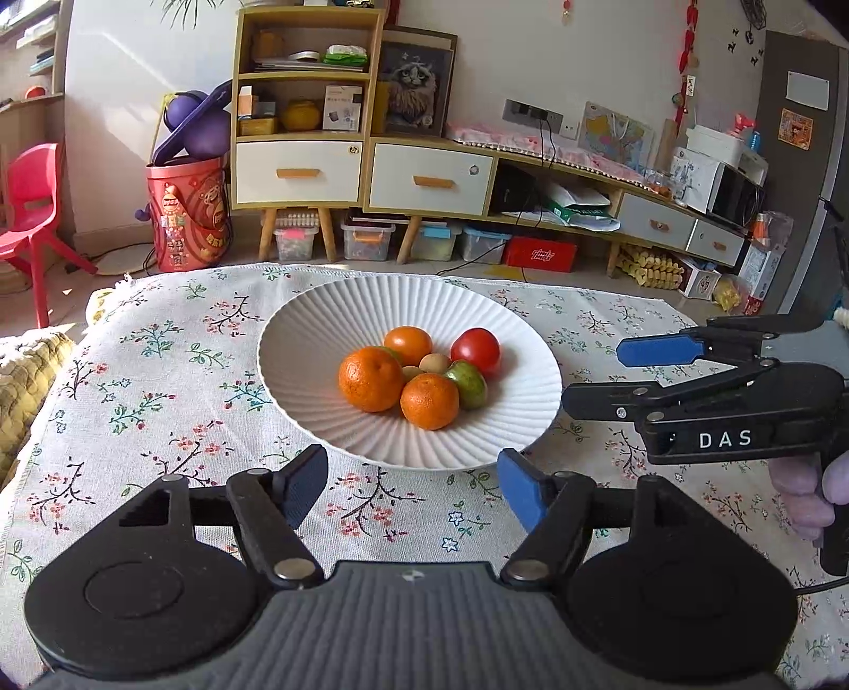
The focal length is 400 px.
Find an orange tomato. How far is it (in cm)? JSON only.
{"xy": [407, 344], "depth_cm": 28.9}
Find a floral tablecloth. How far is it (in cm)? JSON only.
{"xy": [133, 371], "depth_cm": 24.9}
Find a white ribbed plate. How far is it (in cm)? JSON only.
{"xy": [319, 329], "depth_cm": 29.2}
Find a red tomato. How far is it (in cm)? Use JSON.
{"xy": [476, 350], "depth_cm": 27.3}
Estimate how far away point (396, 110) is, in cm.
111.3
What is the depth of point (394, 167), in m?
1.021
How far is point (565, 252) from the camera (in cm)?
135.9
